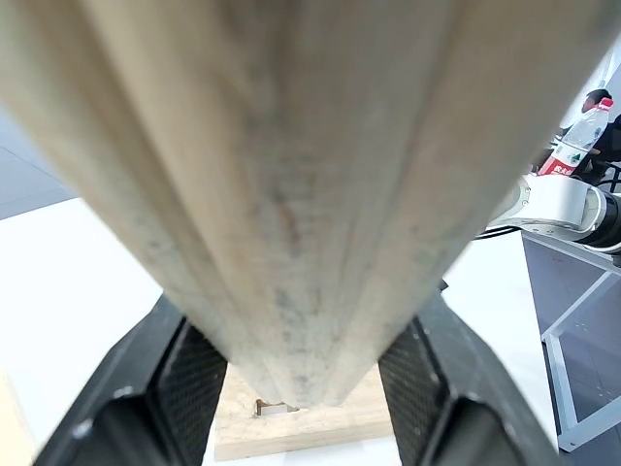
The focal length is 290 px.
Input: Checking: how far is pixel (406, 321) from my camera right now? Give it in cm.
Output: Seen from the camera, pixel (406, 321) lies at a depth of 6.2 centimetres.
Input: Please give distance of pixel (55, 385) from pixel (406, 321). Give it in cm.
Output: Pixel (55, 385) and pixel (406, 321) sit about 32.0 centimetres from each other.
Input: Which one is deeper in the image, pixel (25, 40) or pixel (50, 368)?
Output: Depth comparison of pixel (50, 368) and pixel (25, 40): the farther is pixel (50, 368).
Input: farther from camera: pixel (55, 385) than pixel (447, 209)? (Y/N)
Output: Y
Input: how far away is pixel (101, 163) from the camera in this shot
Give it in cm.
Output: Measured from the camera, pixel (101, 163) is 3.7 centimetres away.
